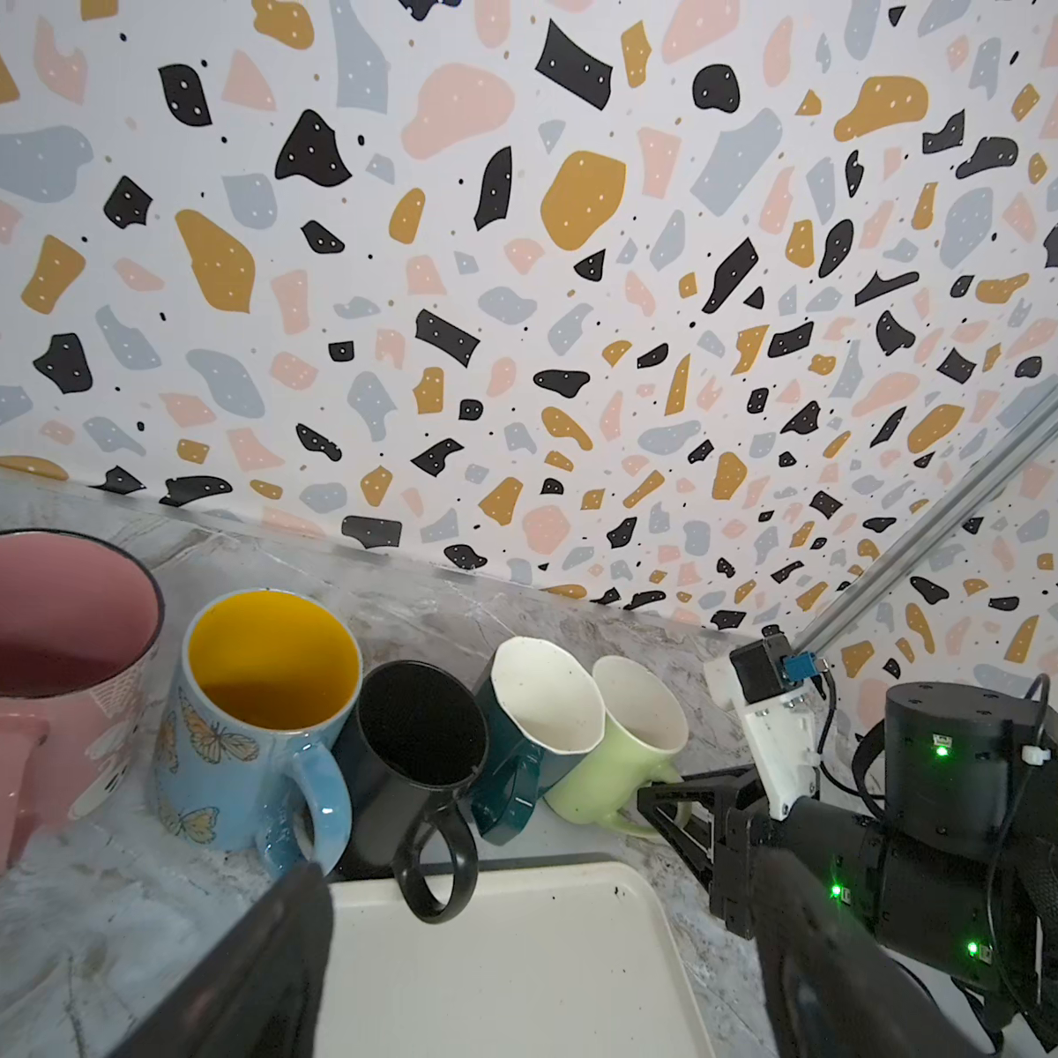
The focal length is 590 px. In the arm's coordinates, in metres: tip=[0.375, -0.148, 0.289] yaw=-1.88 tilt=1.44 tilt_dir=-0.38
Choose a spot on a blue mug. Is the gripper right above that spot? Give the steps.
Blue mug: at (269, 659)
Spot straight below the gripper: below the image
Offset right in the image ≈ -0.064 m
Offset up in the image ≈ 0.197 m
Image right, in the arm's axes = (cos(yaw), sin(yaw)) = (cos(-1.88), sin(-1.88)) = (-0.304, -0.953)
Image up, in the arm's axes = (-sin(yaw), cos(yaw)) = (0.953, -0.304)
Move = offset right * image right + offset up * image up = -0.064 * (-0.304, -0.953) + 0.197 * (0.953, -0.304) = (0.207, 0.001) m
New position = tip + move = (0.375, -0.148) + (0.207, 0.001) = (0.582, -0.147) m
Distance to move = sqrt(0.207^2 + 0.001^2) = 0.207 m
Lined up (within 0.02 m)? 0.207 >= 0.02, so no
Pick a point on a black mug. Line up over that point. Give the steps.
Black mug: at (410, 751)
Spot straight below the gripper: below the image
Offset right in the image ≈ 0.035 m
Offset up in the image ≈ 0.202 m
Image right, in the arm's axes = (cos(yaw), sin(yaw)) = (cos(-1.88), sin(-1.88)) = (-0.304, -0.953)
Image up, in the arm's axes = (-sin(yaw), cos(yaw)) = (0.953, -0.304)
Move = offset right * image right + offset up * image up = 0.035 * (-0.304, -0.953) + 0.202 * (0.953, -0.304) = (0.182, -0.095) m
New position = tip + move = (0.375, -0.148) + (0.182, -0.095) = (0.557, -0.243) m
Distance to move = sqrt(0.182^2 + (-0.095)^2) = 0.205 m
Lined up to begin with (within 0.02 m)? 0.205 >= 0.02, so no
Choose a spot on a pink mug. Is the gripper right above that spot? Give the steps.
Pink mug: at (28, 614)
Spot straight below the gripper: below the image
Offset right in the image ≈ -0.169 m
Offset up in the image ≈ 0.171 m
Image right, in the arm's axes = (cos(yaw), sin(yaw)) = (cos(-1.88), sin(-1.88)) = (-0.304, -0.953)
Image up, in the arm's axes = (-sin(yaw), cos(yaw)) = (0.953, -0.304)
Move = offset right * image right + offset up * image up = -0.169 * (-0.304, -0.953) + 0.171 * (0.953, -0.304) = (0.214, 0.109) m
New position = tip + move = (0.375, -0.148) + (0.214, 0.109) = (0.589, -0.039) m
Distance to move = sqrt(0.214^2 + 0.109^2) = 0.240 m
Lined up (within 0.02 m)? 0.240 >= 0.02, so no
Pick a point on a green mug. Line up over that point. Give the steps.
Green mug: at (575, 802)
Spot straight below the gripper: below the image
Offset right in the image ≈ 0.165 m
Offset up in the image ≈ 0.212 m
Image right, in the arm's axes = (cos(yaw), sin(yaw)) = (cos(-1.88), sin(-1.88)) = (-0.304, -0.953)
Image up, in the arm's axes = (-sin(yaw), cos(yaw)) = (0.953, -0.304)
Move = offset right * image right + offset up * image up = 0.165 * (-0.304, -0.953) + 0.212 * (0.953, -0.304) = (0.152, -0.222) m
New position = tip + move = (0.375, -0.148) + (0.152, -0.222) = (0.527, -0.370) m
Distance to move = sqrt(0.152^2 + (-0.222)^2) = 0.269 m
Lined up to begin with (within 0.02 m)? 0.269 >= 0.02, so no
